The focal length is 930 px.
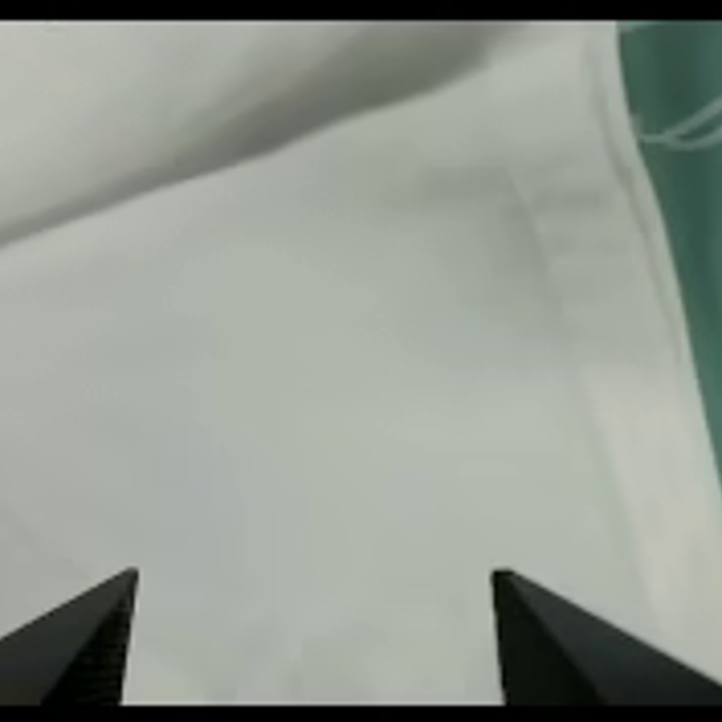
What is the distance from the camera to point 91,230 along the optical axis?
29.0 cm

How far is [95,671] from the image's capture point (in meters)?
0.162

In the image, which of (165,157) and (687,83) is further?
(165,157)

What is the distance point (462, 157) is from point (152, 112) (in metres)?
0.096

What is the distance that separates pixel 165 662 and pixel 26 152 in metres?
0.186

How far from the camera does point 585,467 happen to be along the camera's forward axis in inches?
8.90

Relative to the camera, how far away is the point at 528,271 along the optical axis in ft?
0.721

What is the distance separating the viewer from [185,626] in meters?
0.325

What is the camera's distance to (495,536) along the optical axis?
0.244 metres

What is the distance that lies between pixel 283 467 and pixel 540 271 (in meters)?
0.101

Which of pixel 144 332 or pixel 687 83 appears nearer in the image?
pixel 687 83

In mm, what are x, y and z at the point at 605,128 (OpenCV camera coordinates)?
(51, -48, 202)

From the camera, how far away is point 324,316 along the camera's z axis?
25.3 centimetres

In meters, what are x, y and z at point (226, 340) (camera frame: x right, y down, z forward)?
(-0.040, -0.006, 0.274)

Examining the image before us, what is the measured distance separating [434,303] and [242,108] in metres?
0.073

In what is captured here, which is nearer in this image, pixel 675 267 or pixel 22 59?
pixel 675 267

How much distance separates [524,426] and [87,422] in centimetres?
16.1

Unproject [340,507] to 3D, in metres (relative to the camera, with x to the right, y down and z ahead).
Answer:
(-0.006, 0.043, 0.270)

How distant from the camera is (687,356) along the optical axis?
206 millimetres

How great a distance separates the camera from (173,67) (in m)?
0.255
